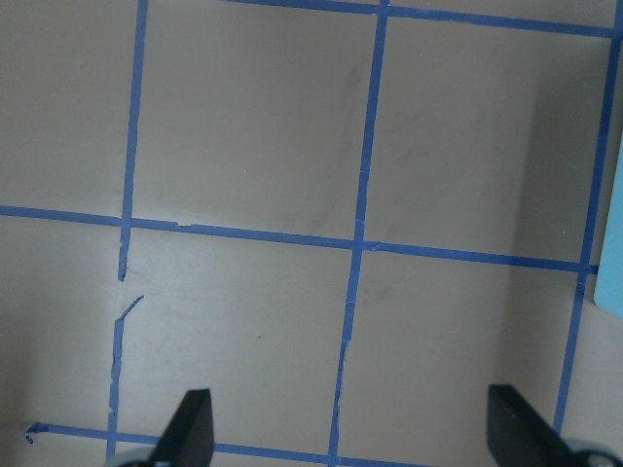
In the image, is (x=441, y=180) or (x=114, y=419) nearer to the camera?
(x=441, y=180)

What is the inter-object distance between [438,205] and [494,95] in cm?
12.6

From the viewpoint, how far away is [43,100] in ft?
1.536

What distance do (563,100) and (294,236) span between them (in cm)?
31.1

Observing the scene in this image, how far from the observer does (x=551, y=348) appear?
0.485 meters

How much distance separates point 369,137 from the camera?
46.7 cm

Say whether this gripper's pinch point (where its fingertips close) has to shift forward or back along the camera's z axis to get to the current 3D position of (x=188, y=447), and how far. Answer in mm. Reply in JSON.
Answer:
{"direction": "back", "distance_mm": 42}

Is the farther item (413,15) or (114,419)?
(114,419)

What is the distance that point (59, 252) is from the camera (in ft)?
1.585

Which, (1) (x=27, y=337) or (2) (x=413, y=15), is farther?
(1) (x=27, y=337)

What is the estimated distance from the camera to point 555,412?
1.614 ft

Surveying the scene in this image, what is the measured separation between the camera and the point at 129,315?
48.9cm

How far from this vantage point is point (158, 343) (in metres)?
0.492

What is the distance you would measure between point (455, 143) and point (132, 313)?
38.9 cm

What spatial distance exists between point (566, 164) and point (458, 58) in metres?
0.157

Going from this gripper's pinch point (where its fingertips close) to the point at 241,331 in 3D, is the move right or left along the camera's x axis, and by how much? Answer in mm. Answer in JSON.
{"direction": "left", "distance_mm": 93}

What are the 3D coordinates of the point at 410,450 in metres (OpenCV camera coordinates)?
(0.103, 0.245, 0.499)

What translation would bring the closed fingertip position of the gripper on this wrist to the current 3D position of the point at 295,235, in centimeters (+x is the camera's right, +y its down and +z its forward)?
(-3.4, -5.4, 31.9)

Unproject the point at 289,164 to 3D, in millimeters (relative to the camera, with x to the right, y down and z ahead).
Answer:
(-29, -69, 471)

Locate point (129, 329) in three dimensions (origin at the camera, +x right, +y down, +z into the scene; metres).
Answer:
(-0.205, 0.108, 0.491)

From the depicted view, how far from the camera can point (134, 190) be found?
0.476 meters

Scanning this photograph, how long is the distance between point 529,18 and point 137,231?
460 mm

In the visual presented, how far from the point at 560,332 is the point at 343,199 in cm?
27.4

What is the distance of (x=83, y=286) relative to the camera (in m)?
0.487

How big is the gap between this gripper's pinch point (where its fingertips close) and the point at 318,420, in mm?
370
